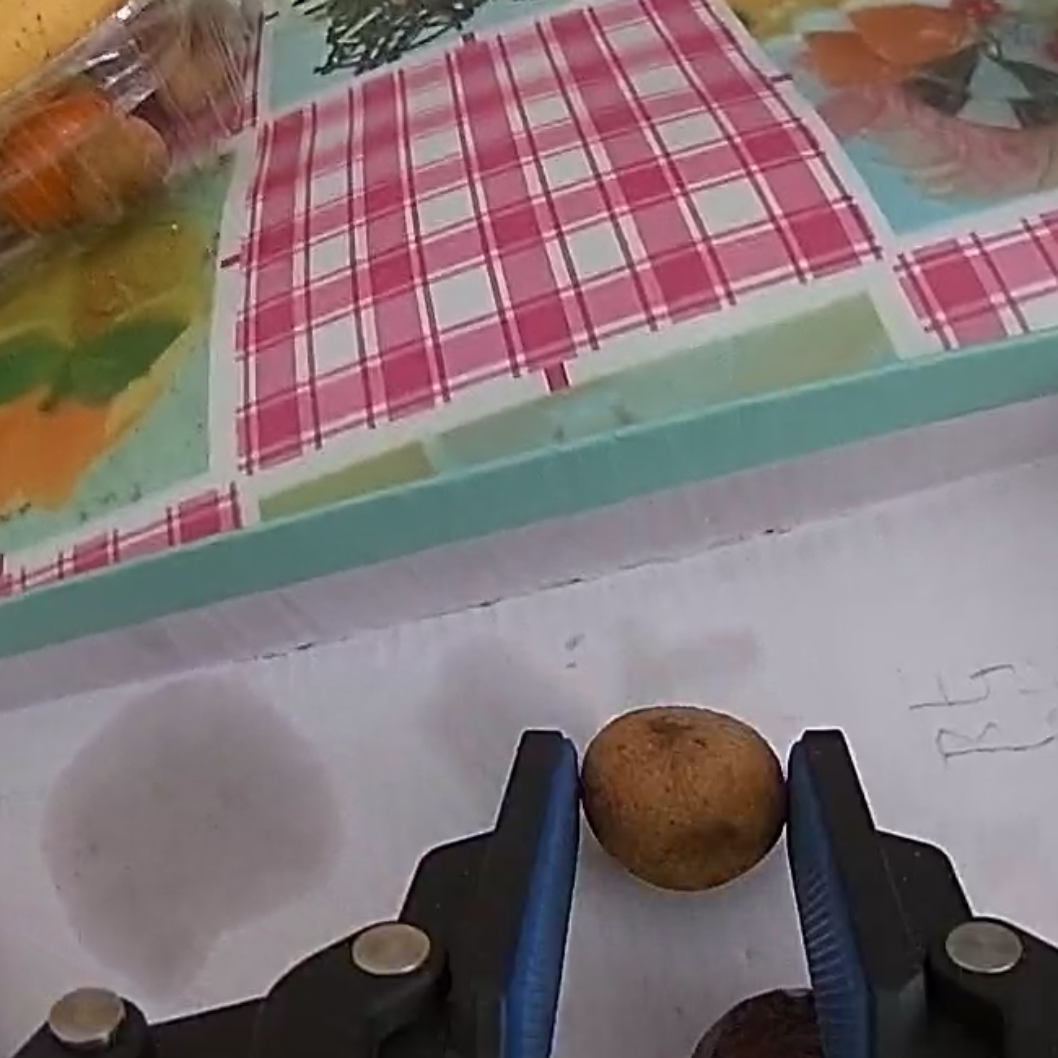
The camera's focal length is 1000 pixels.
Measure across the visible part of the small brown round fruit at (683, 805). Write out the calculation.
Real size ≈ 2.3 cm
Opposite edges: (683, 705), (683, 892)
Apparent size = 892 − 705 = 187 px
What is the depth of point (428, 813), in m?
0.135
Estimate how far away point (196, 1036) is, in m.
0.068
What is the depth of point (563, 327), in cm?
16.9
